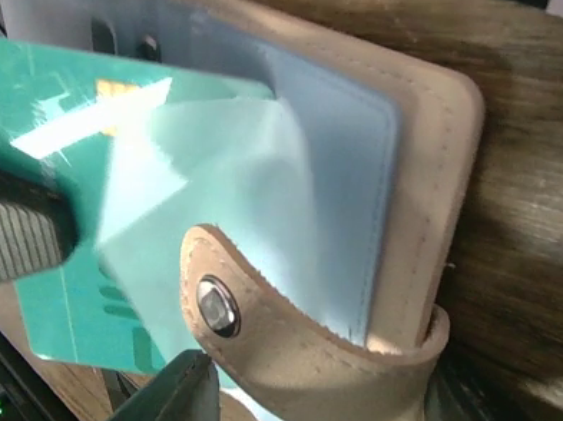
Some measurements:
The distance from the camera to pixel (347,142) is 8.4cm.
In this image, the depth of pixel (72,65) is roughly 9.8cm.
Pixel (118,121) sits 10.4cm from the camera.
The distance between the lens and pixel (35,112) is 10.4cm.
